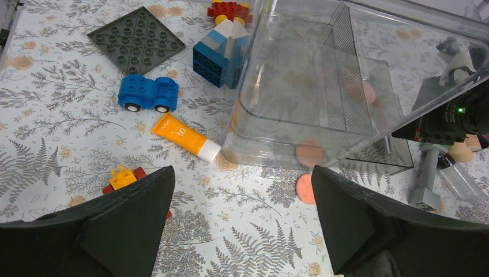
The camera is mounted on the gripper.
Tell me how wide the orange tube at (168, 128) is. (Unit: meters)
about 0.034 m

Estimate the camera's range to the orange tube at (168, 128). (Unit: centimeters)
about 40.8 cm

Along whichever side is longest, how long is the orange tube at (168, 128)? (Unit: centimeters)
about 11.3 cm

